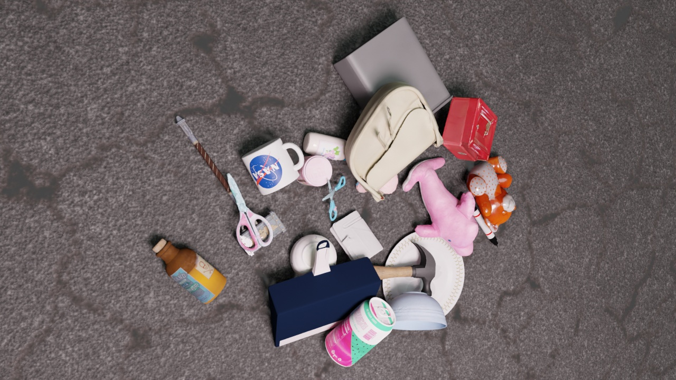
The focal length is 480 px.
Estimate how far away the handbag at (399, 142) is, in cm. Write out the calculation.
Opposite edges: (351, 172), (426, 102)
Actual span across the view ≈ 21.8 cm
Span in pixels = √((426 − 351)² + (172 − 102)²) = 103 px
Depth = focal length × actual span / span in pixels = 480 × 21.8 / 103 = 101.6 cm
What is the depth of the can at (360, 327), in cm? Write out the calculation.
Opposite edges: (330, 357), (390, 305)
Actual span across the view ≈ 17.7 cm
Span in pixels = √((390 − 330)² + (357 − 305)²) = 79 px
Depth = focal length × actual span / span in pixels = 480 × 17.7 / 79 = 107.5 cm
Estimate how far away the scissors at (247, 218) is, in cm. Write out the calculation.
Opposite edges: (227, 176), (273, 235)
Actual span across the view ≈ 15.6 cm
Span in pixels = √((273 − 227)² + (235 − 176)²) = 75 px
Depth = focal length × actual span / span in pixels = 480 × 15.6 / 75 = 99.8 cm
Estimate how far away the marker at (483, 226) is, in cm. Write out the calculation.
Opposite edges: (474, 209), (497, 245)
Actual span across the view ≈ 11.5 cm
Span in pixels = √((497 − 474)² + (245 − 209)²) = 43 px
Depth = focal length × actual span / span in pixels = 480 × 11.5 / 43 = 128.4 cm
